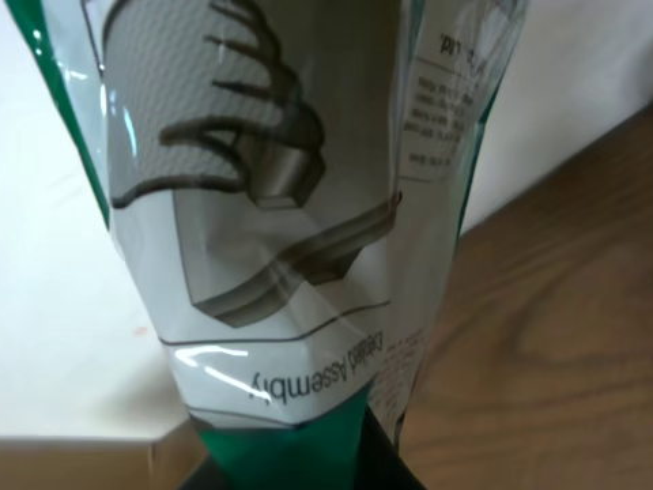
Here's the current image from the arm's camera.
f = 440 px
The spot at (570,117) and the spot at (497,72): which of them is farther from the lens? The spot at (570,117)
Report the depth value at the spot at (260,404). 2.6 inches
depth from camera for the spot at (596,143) 12.4 inches
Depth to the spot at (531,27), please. 9.3 inches
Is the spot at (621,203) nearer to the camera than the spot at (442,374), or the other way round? The spot at (621,203)
